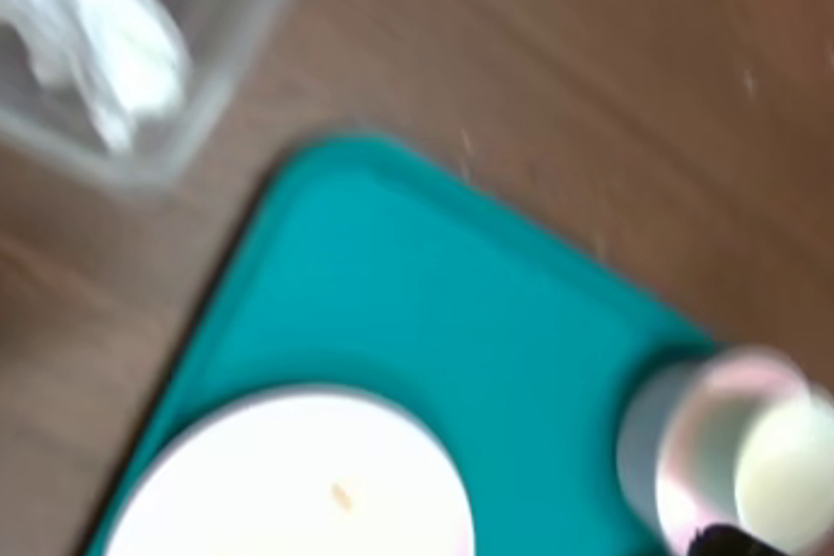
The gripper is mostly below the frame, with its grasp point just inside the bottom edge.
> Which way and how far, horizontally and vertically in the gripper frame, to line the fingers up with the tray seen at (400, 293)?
It's 3.5 cm to the right and 10.9 cm down in the gripper's frame.
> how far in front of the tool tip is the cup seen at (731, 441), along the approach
Approx. 23.0 cm.
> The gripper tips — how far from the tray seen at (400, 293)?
It measures 30.2 cm.
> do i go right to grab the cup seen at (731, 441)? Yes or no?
Yes.
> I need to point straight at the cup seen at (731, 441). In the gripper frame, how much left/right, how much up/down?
Aligning the claw with the cup seen at (731, 441) in the end effector's frame takes 19.2 cm to the right and 16.3 cm down.
